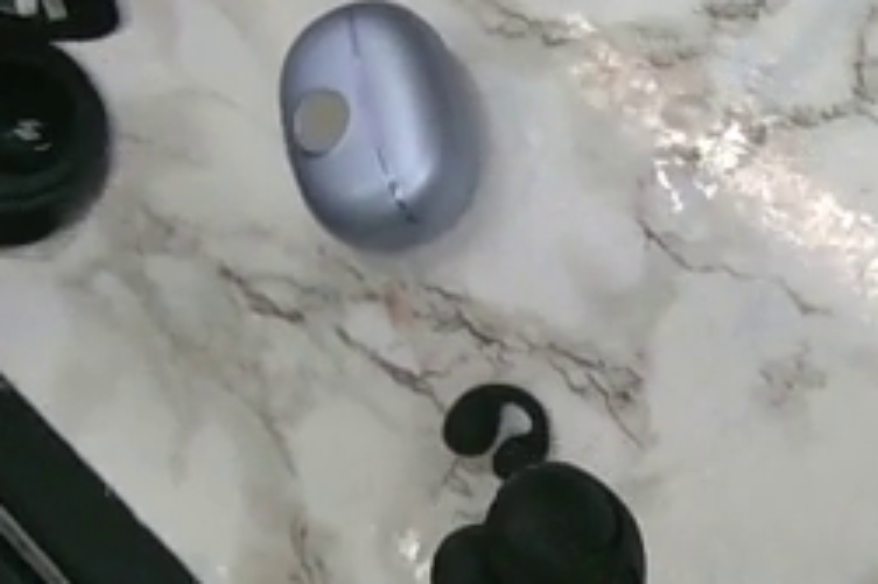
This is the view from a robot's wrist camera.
**Do you know how wide the charging case seen at x=376, y=117 is? Answer in a sentence.**
A grasp on the charging case seen at x=376, y=117 requires a jaw opening of about 5.0 centimeters.

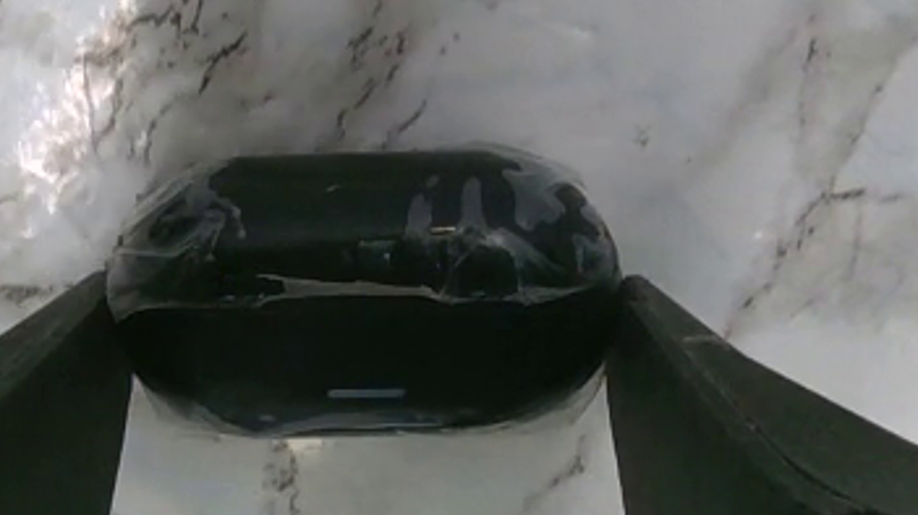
**Do you know how wide the glossy black oval case seen at x=364, y=281 is? Answer in a sentence.**
A grasp on the glossy black oval case seen at x=364, y=281 requires a jaw opening of about 3.6 centimeters.

